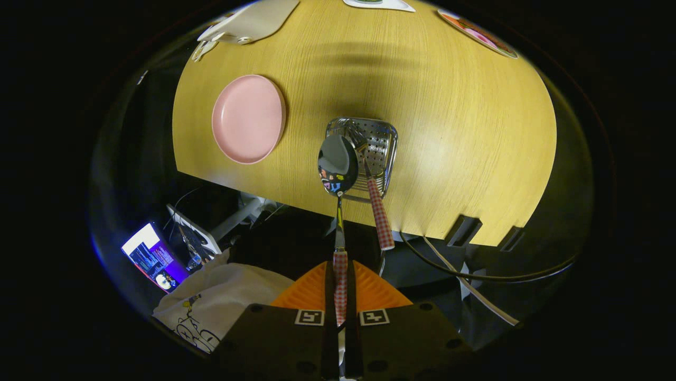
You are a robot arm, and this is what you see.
In the actual world, the pink plate at [248, 119] is how far from the wooden table at [449, 116]? A rough figure will do. Tell me briefly.
About 0.36 m.

Camera-to-wooden table at [449, 116] range? A rough figure will do. Answer in a sentence.
It's 0.20 m away.

how far away is point [327, 72] from the camera in this shot
A rough figure will do. Tell me briefly.
Maybe 0.21 m.

